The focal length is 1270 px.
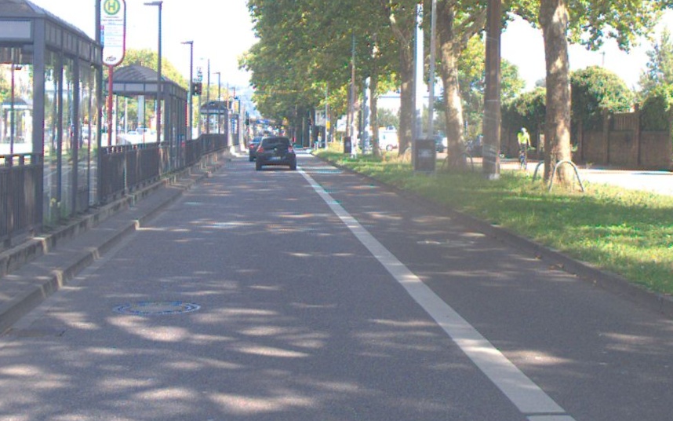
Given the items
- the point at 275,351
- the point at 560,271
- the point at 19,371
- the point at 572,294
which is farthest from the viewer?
the point at 560,271

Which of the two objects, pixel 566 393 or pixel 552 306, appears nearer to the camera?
pixel 566 393

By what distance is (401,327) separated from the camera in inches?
403

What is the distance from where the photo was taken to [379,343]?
9288mm

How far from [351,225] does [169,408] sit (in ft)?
44.1

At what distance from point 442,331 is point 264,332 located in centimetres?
139

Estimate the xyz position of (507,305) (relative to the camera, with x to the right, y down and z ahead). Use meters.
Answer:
(1.50, 0.79, 11.23)

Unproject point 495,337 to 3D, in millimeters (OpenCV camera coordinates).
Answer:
(1194, 906, 9637)

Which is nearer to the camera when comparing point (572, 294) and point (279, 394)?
point (279, 394)

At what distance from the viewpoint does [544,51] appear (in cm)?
2967

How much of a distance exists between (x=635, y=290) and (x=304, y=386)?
5023 mm

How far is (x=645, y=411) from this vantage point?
23.3ft

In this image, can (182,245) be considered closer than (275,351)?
No

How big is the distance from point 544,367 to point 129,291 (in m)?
5.50

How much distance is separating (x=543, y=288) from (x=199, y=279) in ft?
12.0

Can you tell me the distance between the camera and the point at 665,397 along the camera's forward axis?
7.45 metres

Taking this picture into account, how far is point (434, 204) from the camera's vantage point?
25947 millimetres

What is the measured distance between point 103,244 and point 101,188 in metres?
4.49

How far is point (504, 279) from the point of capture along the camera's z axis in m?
13.2

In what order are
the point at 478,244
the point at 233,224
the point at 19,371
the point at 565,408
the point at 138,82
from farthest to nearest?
the point at 138,82, the point at 233,224, the point at 478,244, the point at 19,371, the point at 565,408

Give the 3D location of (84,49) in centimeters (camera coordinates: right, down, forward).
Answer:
(-374, -226, 1861)

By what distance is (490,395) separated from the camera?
7535mm

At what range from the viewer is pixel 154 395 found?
25.1 ft
